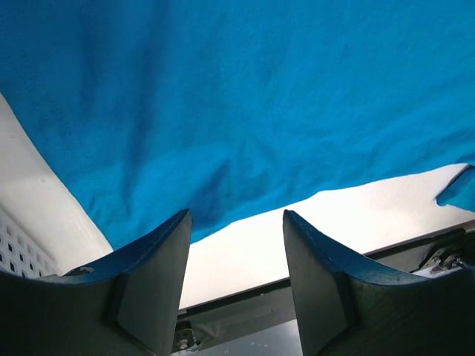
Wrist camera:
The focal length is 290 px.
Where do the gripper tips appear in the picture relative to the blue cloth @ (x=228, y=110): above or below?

below

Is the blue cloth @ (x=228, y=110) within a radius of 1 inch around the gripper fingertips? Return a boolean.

false

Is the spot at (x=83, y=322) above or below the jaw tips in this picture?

below

